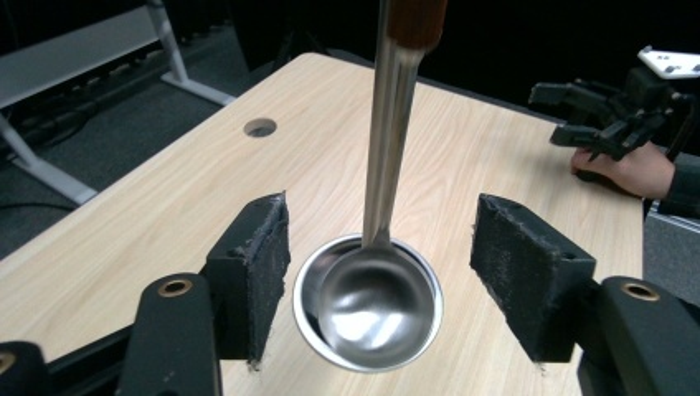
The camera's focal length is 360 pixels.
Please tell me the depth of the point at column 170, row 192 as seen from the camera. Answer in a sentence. The point at column 170, row 192 has a depth from the camera of 45.4 cm.
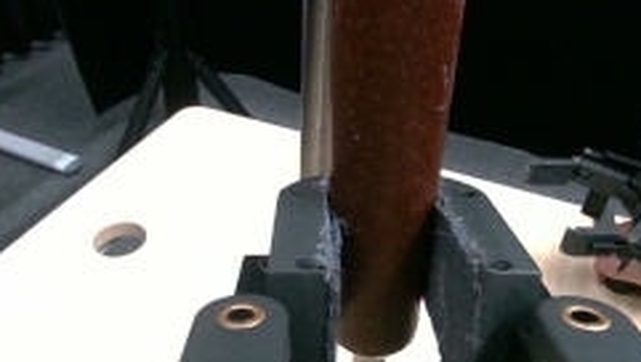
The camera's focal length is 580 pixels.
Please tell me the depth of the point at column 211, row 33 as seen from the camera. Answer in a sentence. The point at column 211, row 33 has a depth from the camera of 193.2 cm.
